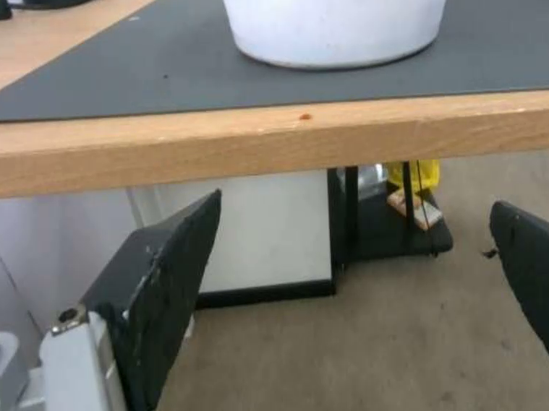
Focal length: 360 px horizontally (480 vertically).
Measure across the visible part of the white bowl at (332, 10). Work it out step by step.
Actual size ~ 17.1 cm
Opposite edges: (226, 10), (443, 10)
Apparent size = 443 - 226 = 217 px
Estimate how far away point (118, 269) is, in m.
0.087
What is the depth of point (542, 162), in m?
1.674
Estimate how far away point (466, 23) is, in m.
0.346
